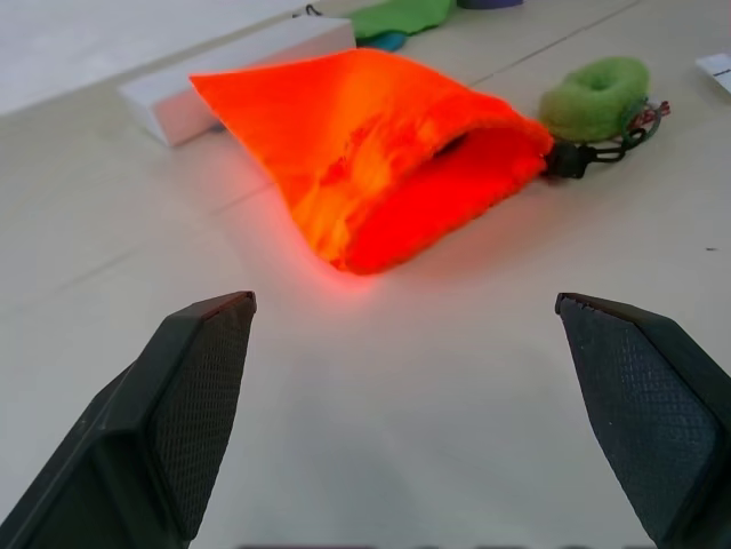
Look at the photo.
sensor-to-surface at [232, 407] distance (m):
0.088
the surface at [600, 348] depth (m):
0.085
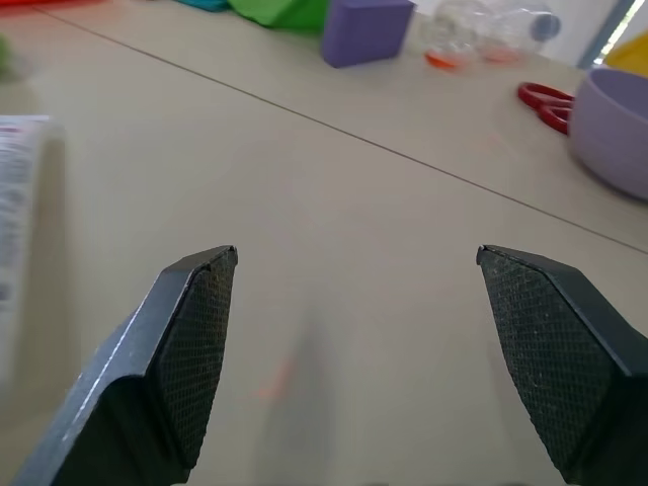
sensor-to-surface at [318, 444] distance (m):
0.122
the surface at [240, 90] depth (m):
0.299
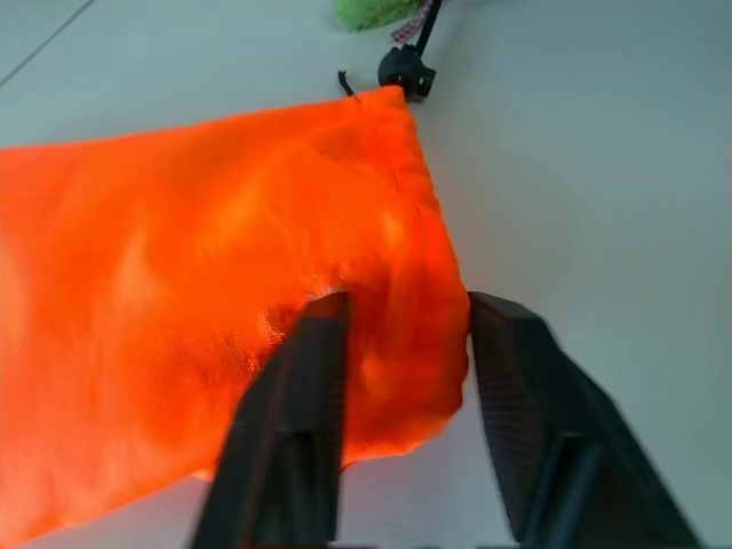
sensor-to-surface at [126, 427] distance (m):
0.107
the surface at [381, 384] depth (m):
0.097
